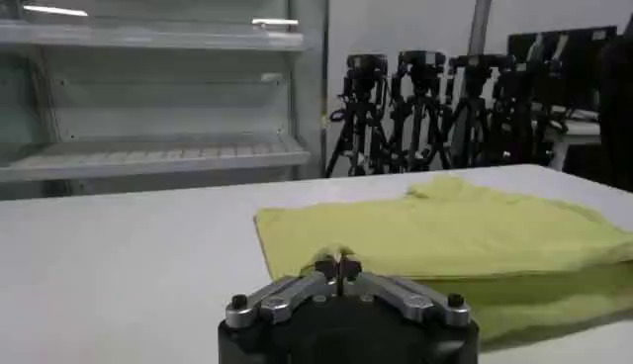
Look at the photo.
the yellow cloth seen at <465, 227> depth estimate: 47.5 cm
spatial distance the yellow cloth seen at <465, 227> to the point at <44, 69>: 145.3 cm
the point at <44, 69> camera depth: 115.6 cm
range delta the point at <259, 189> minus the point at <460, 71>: -90.0 cm
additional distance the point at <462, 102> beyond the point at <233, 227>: 98.9 cm
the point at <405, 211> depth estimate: 52.9 cm
